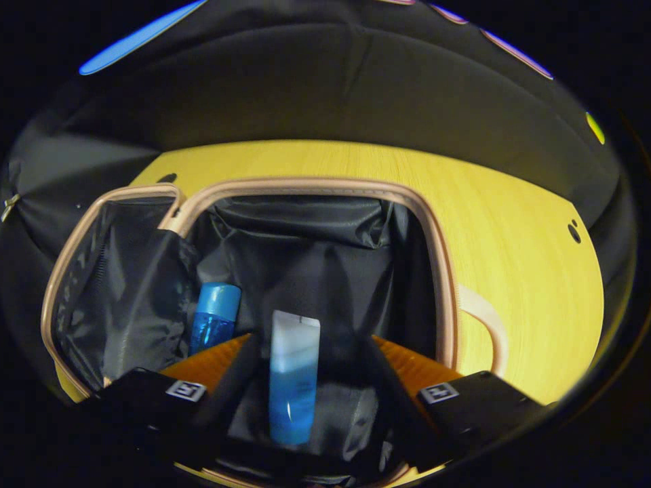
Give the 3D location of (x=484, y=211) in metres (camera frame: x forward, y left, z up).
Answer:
(0.264, -0.246, 0.058)

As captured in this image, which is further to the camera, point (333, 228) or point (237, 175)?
point (237, 175)

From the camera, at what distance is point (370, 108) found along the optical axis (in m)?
0.257

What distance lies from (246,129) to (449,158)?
37.7cm

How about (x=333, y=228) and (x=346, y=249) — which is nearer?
(x=333, y=228)

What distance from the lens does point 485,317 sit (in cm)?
17.7

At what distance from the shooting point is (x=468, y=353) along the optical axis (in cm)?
15.7

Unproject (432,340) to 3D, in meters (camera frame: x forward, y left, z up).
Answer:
(0.119, -0.074, -0.072)

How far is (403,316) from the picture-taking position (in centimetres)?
16.3

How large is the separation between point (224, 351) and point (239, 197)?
0.505ft

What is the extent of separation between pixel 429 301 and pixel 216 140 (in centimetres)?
44.0

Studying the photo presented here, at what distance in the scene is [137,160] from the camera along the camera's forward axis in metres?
0.308

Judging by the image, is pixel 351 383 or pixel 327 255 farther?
pixel 327 255

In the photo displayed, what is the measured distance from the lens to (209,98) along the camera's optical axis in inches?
8.79

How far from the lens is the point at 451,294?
12.4 centimetres

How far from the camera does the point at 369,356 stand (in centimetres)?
12.5

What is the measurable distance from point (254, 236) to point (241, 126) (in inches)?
9.59

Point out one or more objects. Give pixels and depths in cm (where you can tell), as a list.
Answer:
- blue-and-white tube (294,376)
- pink suitcase (307,188): 18.2 cm
- blue bottle (212,319): 15.6 cm
- table (518,224)
